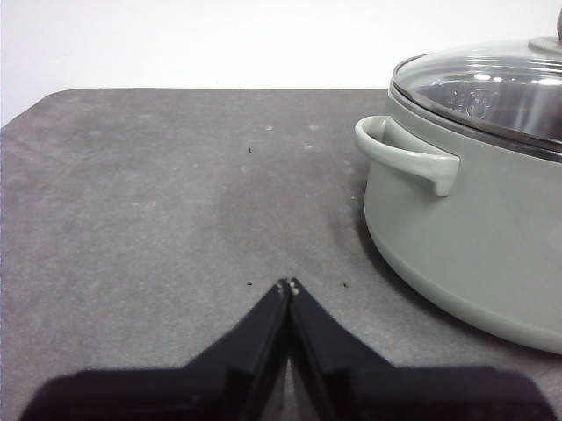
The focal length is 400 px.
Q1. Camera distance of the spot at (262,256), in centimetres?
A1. About 33.5 centimetres.

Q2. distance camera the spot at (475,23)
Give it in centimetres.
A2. Estimated at 72.4 centimetres.

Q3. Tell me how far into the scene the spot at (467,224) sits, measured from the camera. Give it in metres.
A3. Close to 0.229 metres.

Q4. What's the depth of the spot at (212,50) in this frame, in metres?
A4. I'd estimate 0.712 metres.

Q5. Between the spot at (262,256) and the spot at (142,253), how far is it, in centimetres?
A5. Roughly 10.0 centimetres.

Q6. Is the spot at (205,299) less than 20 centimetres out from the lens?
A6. no

